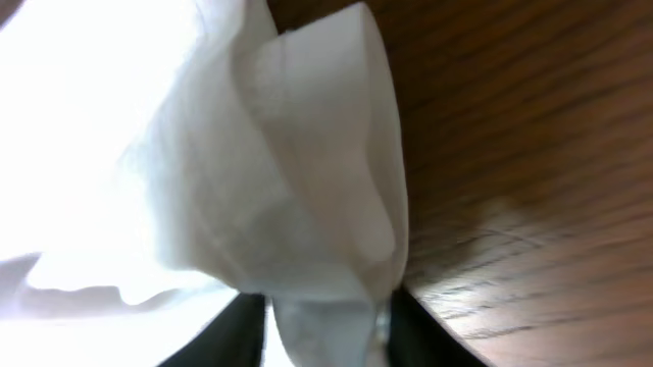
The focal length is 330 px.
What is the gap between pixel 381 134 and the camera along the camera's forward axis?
75 mm

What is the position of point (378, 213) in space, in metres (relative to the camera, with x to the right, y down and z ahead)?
(0.013, 0.008, 0.081)

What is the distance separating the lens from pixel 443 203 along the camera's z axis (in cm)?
8.0

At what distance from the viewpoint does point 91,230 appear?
11.1 centimetres

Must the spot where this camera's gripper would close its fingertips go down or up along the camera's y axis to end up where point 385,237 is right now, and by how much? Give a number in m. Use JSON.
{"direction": "up", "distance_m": 0.021}

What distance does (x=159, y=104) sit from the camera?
8.7cm

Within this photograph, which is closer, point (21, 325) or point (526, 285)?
point (526, 285)

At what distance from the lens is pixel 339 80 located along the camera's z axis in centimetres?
7.2

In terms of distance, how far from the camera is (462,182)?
0.08 meters

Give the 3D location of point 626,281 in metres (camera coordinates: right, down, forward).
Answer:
(0.071, 0.023, 0.077)

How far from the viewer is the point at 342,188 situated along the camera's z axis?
0.08m

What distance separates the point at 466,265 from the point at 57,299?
0.495 feet

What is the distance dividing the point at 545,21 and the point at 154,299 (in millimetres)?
134

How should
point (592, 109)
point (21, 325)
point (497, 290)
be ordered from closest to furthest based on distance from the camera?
point (592, 109) → point (497, 290) → point (21, 325)

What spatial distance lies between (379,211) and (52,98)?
0.10 meters

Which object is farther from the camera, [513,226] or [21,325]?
[21,325]

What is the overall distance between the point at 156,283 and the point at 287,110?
0.08 metres

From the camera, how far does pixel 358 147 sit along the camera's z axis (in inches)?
3.02

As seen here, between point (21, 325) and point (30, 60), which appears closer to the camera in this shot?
point (30, 60)

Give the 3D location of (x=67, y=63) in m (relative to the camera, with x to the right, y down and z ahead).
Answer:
(-0.068, -0.032, 0.088)

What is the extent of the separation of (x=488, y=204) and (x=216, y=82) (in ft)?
0.23

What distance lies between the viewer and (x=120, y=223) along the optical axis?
105mm

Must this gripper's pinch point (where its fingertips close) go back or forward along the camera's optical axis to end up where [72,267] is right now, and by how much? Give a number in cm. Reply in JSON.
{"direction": "forward", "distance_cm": 2.5}

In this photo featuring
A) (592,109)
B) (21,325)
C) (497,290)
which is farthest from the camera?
(21,325)

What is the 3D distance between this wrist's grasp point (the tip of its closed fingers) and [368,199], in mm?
36

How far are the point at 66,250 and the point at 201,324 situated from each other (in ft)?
0.18

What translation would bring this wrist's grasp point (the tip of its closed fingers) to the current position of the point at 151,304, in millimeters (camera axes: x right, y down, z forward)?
(-61, 9, 23)
